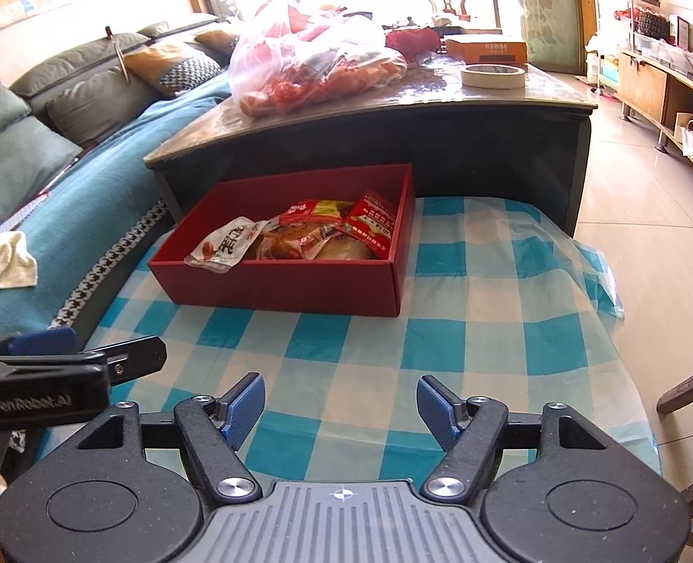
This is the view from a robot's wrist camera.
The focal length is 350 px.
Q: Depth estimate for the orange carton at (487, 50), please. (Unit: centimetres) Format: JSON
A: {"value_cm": 51.3}
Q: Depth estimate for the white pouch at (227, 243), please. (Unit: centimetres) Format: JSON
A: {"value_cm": 34.9}
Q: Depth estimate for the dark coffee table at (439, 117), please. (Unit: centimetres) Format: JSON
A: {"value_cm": 38.0}
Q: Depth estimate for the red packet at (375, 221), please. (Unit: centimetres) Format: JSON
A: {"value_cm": 36.8}
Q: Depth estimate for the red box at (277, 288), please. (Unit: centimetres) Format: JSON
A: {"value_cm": 34.2}
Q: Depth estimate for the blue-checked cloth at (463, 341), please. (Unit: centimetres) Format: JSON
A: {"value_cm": 30.0}
